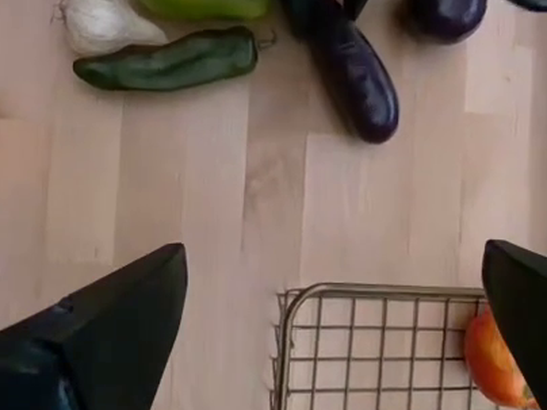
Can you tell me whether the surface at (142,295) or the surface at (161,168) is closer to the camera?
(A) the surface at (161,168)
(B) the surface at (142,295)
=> B
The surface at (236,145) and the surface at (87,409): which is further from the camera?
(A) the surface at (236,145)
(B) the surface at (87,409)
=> A
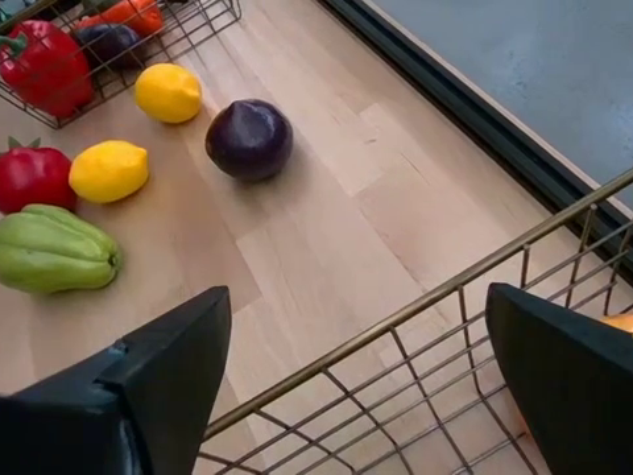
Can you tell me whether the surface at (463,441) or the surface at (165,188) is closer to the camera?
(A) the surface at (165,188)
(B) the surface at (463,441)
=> B
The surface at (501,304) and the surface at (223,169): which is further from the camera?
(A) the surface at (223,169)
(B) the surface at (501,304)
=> A
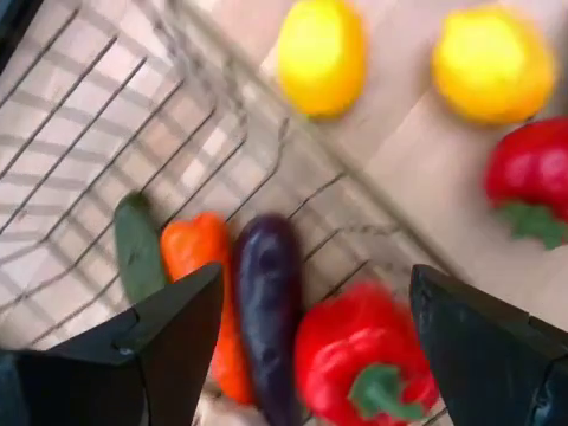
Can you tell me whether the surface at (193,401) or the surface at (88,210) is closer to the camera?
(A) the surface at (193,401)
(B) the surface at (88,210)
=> A
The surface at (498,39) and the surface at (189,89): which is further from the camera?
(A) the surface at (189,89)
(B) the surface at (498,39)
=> A
